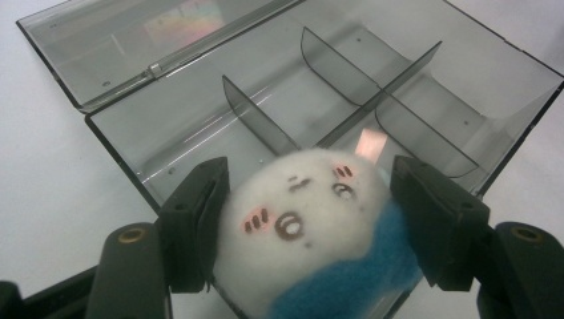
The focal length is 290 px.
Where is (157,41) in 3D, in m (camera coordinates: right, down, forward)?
(-0.081, -0.076, 0.186)

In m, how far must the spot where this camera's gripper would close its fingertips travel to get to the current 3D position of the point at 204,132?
0.072

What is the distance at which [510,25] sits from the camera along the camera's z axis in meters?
0.230

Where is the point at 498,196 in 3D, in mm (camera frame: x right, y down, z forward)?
(121, 20, 160)

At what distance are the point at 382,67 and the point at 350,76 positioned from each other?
0.140ft

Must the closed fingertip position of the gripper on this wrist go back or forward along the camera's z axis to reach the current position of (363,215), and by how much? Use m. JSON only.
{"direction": "back", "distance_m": 0.040}

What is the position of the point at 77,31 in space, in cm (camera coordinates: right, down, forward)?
(-13.1, -8.2, 18.3)

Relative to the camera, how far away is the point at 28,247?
126 millimetres

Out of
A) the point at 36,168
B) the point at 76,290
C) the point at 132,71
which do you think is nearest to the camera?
the point at 76,290

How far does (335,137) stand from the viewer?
0.487 feet

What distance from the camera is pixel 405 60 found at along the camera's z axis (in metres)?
0.198

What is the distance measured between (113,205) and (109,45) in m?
0.107

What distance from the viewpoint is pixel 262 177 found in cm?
8.1

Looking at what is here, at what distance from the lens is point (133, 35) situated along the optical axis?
18.7 centimetres

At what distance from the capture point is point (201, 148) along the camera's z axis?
15.4cm

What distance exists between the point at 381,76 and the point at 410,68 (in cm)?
2.7

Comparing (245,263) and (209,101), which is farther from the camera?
(209,101)

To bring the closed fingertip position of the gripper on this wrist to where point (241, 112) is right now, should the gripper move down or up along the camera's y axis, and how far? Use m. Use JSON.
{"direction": "up", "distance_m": 0.033}

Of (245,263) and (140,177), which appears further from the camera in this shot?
(140,177)

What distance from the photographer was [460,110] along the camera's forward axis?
18.3 cm

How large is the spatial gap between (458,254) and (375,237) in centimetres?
1.8

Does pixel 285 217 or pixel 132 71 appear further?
pixel 132 71

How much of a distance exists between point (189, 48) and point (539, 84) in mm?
198

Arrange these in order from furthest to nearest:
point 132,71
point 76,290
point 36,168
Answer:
point 132,71
point 36,168
point 76,290

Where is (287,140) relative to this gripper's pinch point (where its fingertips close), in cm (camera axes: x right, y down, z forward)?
(-0.7, -1.7, 2.1)

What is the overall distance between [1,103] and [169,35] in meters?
0.099

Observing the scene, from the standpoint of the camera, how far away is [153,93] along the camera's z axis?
6.58 inches
